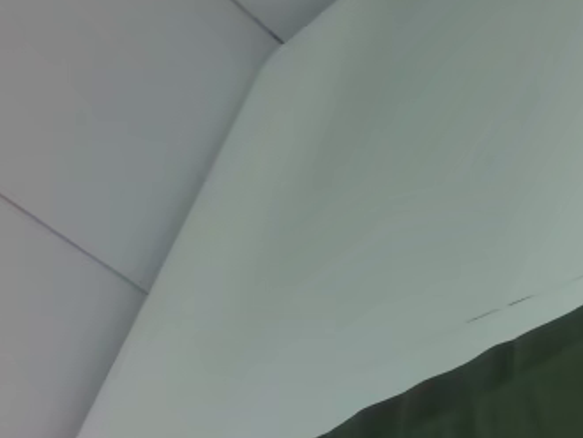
The actual distance between the surface at x=477, y=347 and the surface at x=274, y=177 is close to 503 millimeters.
The distance of the surface at x=209, y=242 from the surface at x=249, y=76 is about 312 millimeters.
The surface at x=98, y=265 and the surface at x=145, y=48 are 261 millimeters apart.
From the lens, the surface at x=249, y=76 is about 1300 millimeters away.
